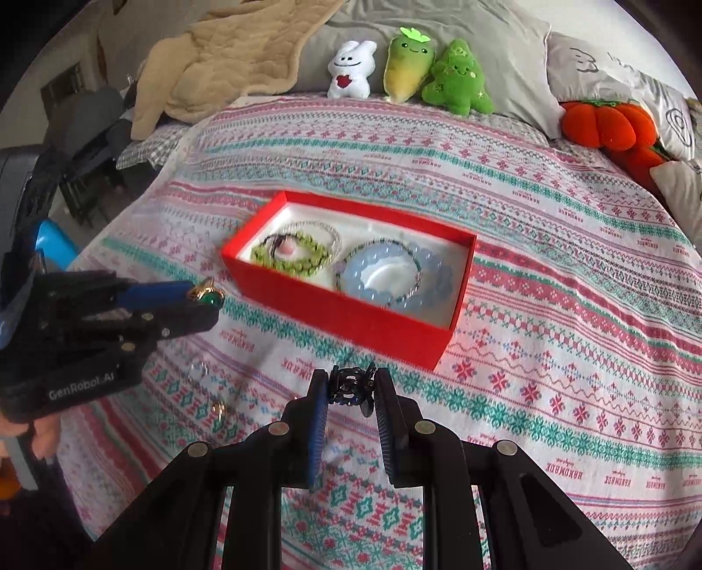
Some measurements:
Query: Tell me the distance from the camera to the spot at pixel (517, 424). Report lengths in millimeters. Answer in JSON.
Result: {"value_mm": 148}
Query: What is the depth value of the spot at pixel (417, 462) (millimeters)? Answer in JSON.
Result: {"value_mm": 64}
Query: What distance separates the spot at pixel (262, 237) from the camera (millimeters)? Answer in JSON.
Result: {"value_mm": 214}
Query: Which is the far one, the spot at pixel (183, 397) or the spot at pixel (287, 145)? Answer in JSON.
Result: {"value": "spot at pixel (287, 145)"}
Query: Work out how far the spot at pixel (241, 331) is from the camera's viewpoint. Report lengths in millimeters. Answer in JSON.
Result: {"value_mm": 210}
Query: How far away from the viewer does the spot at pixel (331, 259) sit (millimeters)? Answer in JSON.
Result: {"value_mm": 199}
